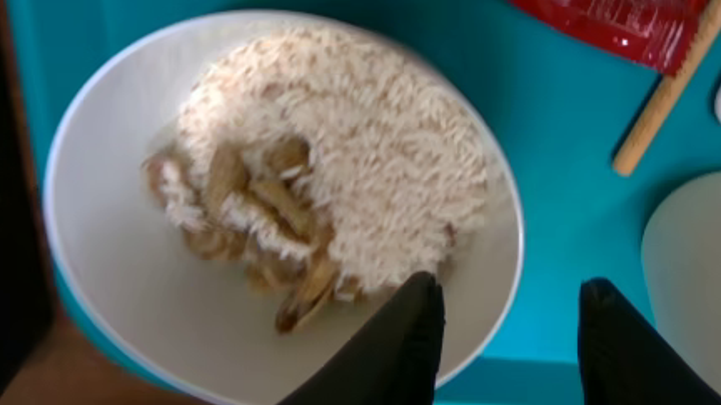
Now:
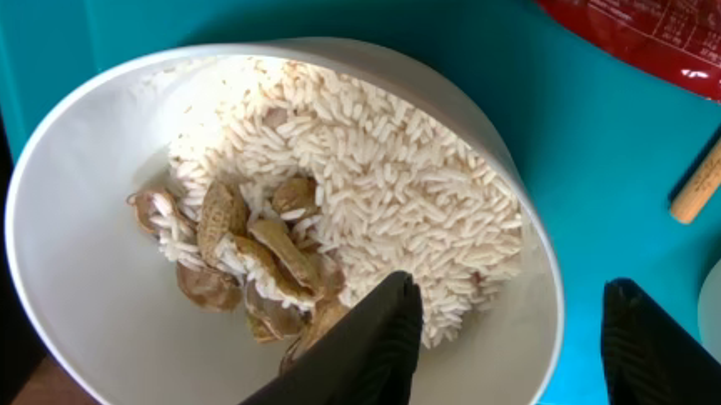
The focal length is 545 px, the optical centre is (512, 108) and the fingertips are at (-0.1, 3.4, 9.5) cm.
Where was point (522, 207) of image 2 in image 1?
[487, 163]
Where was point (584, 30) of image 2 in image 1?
[533, 10]
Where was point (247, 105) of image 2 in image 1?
[249, 81]
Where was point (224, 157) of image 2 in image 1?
[227, 127]
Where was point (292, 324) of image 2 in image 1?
[290, 274]
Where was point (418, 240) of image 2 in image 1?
[398, 194]
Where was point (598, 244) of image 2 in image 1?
[557, 200]
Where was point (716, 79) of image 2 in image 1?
[641, 46]
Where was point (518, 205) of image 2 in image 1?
[483, 161]
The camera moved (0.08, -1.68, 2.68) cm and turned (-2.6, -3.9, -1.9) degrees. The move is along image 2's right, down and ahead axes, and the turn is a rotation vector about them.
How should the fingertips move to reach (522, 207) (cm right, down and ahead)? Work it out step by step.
Match in image 1: (487, 163)
Lens distortion: small
With the camera's turn undone = (487, 163) rotated by (2.6, 3.9, 1.9) degrees = (523, 138)
Parallax in y = 138 - 207 = -69 px
Pixels from centre = 138 - 108 = 30 px
Depth = (focal length × move down - pixels from centre × move ahead) / parallax = (545 × (-1.68) - 30 × 2.68) / (-69) = (-915.6 - 80.4) / (-69) = -996 / (-69) = 14.4 cm
Right of the camera = (x - centre x) × depth / focal length = (522 - 512) × 14.4 / 545 = 0.3 cm
Down from the camera = (y - centre y) × depth / focal length = (207 - 108) × 14.4 / 545 = 2.6 cm
Offset = (right, down, depth) - fingertips = (0.3, 2.6, 14.4) - (-0.1, 3.4, 9.5) = (0.4, -0.8, 4.9) cm
If I closed now, would that point be between the fingertips? no
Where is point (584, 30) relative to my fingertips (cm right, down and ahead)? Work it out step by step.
Match in image 1: (533, 10)
Lens distortion: small
With the camera's turn undone = (533, 10) rotated by (2.6, 3.9, 1.9) degrees = (574, -15)
Parallax in y = -15 - 30 = -45 px
Pixels from centre = -15 - 108 = -123 px
Depth = (focal length × move down - pixels from centre × move ahead) / parallax = (545 × (-1.68) - (-123) × 2.68) / (-45) = (-915.6 - (-329.64)) / (-45) = -585.96 / (-45) = 13.0 cm
Right of the camera = (x - centre x) × depth / focal length = (584 - 512) × 13.0 / 545 = 1.7 cm
Down from the camera = (y - centre y) × depth / focal length = (30 - 108) × 13.0 / 545 = -1.9 cm
Offset = (right, down, depth) - fingertips = (1.7, -1.9, 13.0) - (-0.1, 3.4, 9.5) = (1.8, -5.3, 3.5) cm
If I closed now, would that point be between the fingertips? no
